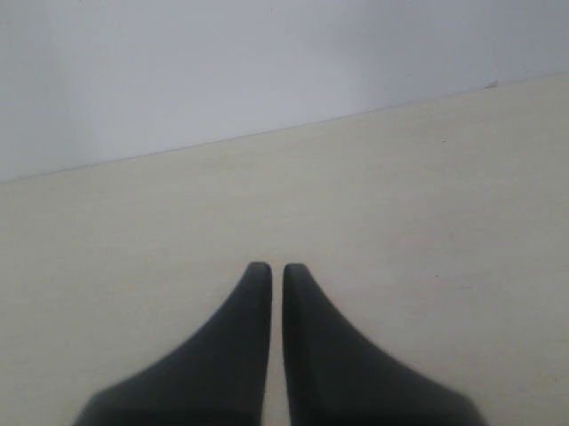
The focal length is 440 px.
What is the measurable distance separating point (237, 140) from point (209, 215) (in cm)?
18.1

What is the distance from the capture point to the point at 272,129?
0.614 meters

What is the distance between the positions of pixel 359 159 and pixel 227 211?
0.173 metres

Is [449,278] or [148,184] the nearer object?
[449,278]

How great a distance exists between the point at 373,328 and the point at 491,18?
45.7 cm

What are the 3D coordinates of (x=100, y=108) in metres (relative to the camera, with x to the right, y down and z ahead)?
(-0.234, -0.109, 0.566)

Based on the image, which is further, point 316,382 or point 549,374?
point 549,374

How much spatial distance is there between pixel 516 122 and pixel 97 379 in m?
0.536

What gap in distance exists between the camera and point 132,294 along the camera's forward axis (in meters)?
0.402

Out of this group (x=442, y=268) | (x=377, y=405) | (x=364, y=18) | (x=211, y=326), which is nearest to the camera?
(x=377, y=405)

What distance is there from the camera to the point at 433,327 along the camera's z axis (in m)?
0.321

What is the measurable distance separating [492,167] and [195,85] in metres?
0.368

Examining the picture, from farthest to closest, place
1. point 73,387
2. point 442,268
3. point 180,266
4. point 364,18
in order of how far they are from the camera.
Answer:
1. point 364,18
2. point 180,266
3. point 442,268
4. point 73,387

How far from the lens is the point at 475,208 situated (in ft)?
1.396

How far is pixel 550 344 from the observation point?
0.295 metres

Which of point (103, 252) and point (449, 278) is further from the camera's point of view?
point (103, 252)

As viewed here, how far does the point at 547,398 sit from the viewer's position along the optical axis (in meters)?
0.266

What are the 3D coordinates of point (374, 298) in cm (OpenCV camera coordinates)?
(7.4, 8.5, 35.1)

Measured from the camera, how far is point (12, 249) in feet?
1.623

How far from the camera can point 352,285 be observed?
0.366m

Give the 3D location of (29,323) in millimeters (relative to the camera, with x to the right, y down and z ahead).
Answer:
(-225, 116, 394)

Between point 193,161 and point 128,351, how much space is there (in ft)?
0.994

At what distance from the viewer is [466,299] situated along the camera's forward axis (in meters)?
0.337
